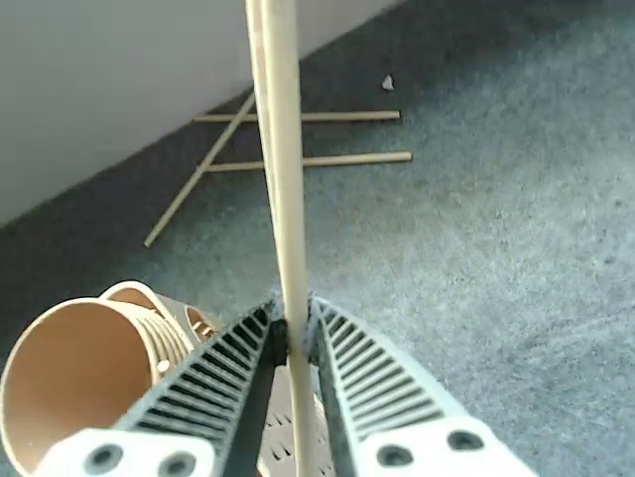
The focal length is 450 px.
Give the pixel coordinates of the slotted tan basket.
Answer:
(287,448)

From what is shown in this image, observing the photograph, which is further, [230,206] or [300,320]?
[230,206]

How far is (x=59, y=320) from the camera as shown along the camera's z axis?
198 mm

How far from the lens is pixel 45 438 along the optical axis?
191 mm

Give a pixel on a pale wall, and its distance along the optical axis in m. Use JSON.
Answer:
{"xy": [99, 70], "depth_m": 0.353}

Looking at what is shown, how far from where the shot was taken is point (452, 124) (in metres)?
0.36

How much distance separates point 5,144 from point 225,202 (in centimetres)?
18.9

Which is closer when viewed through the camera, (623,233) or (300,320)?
(300,320)

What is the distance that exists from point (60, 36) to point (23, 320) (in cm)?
25.8

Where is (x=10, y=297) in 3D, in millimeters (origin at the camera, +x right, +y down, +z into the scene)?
(-294, 57, 430)

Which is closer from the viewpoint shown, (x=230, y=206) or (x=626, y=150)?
(x=626, y=150)

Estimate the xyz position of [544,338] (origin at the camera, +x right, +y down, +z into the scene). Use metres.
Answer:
(0.152, 0.067, 0.301)

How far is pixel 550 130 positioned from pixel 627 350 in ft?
0.54

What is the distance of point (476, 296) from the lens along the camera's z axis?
1.050 ft

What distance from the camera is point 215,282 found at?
37.8 cm

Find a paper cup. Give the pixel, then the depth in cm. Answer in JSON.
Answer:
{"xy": [69, 378], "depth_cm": 21.0}

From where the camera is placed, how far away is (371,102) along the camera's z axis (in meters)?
0.39

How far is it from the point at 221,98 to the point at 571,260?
32.6cm

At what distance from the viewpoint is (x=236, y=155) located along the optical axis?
40.9 centimetres

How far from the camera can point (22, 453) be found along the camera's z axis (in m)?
0.18
